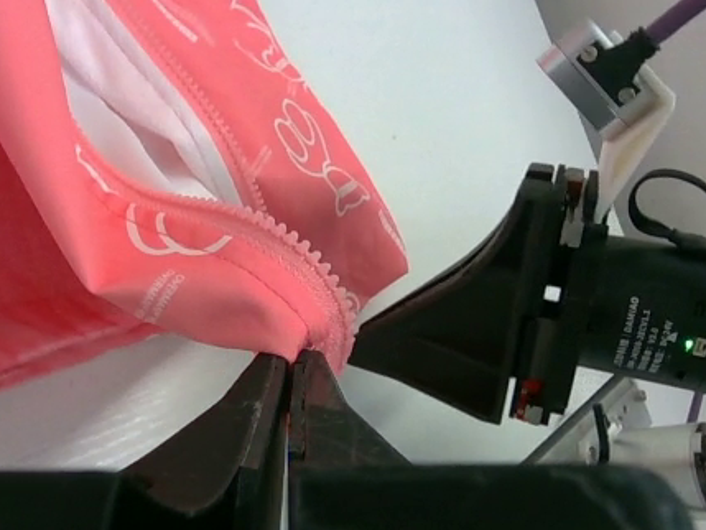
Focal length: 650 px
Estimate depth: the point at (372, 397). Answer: 37 cm
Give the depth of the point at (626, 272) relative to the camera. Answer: 25 cm
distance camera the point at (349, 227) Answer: 32 cm
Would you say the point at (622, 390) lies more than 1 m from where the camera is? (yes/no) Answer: No
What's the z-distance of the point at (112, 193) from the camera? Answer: 16 cm
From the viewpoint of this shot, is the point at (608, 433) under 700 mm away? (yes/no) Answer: Yes
